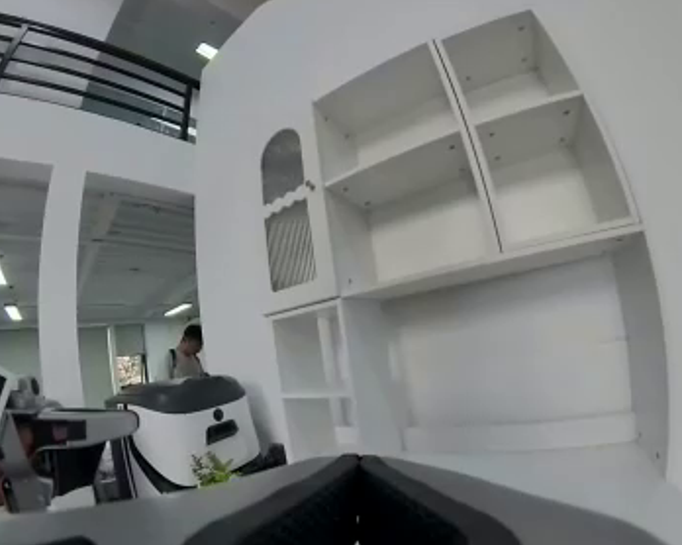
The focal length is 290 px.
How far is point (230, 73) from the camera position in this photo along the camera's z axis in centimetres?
200.9

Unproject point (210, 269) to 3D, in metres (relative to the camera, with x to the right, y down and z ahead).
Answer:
(-0.824, -0.032, 1.813)

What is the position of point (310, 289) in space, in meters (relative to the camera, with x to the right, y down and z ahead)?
(-0.084, 0.045, 0.808)

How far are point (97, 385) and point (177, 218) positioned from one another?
6.20m

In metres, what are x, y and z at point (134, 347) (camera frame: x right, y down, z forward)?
(-5.445, 1.807, 6.756)

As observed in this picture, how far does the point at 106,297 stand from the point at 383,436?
5623 mm

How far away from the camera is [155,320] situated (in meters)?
6.96

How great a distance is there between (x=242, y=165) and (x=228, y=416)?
1346 millimetres

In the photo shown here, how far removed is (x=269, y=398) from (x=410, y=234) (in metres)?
1.01

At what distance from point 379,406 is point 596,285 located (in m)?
0.69

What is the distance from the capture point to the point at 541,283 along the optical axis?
710mm

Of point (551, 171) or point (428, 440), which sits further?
point (428, 440)

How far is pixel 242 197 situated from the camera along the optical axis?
1631mm

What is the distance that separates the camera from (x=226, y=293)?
1.66m

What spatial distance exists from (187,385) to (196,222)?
4.200 ft

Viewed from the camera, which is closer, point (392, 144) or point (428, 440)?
point (428, 440)

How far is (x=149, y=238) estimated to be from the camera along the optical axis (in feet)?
9.43

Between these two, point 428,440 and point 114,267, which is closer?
point 428,440

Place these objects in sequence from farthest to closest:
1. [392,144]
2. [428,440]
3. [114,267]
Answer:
[114,267]
[392,144]
[428,440]

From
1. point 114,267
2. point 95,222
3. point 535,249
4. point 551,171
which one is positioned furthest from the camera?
point 114,267

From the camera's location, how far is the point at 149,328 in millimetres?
7079

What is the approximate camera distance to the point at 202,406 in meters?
1.07

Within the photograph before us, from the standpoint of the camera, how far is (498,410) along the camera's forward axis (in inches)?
28.49
